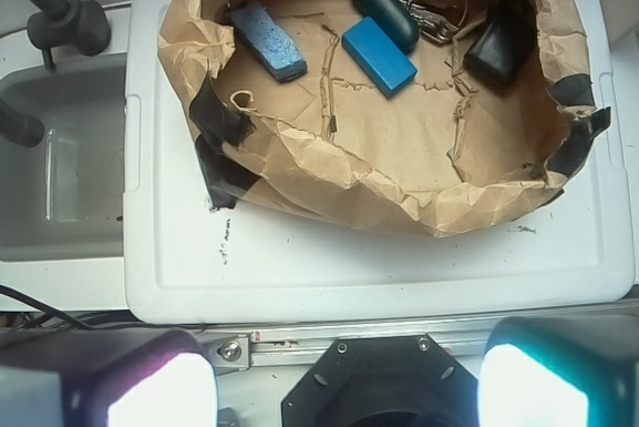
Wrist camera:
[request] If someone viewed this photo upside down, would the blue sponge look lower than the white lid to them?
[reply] Yes
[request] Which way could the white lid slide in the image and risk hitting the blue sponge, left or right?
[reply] Left
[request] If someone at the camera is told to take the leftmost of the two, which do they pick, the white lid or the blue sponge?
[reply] The blue sponge
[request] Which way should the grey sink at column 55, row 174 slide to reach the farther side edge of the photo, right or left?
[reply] Right
